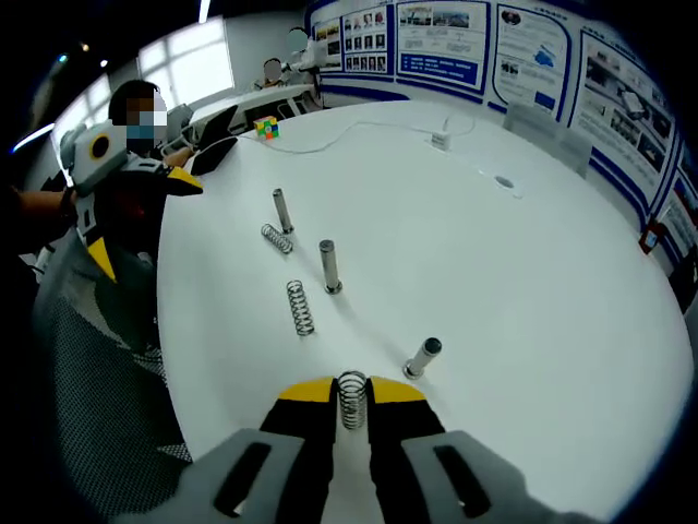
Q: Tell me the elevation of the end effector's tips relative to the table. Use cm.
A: 4.4
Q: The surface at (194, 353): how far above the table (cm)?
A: 0.0
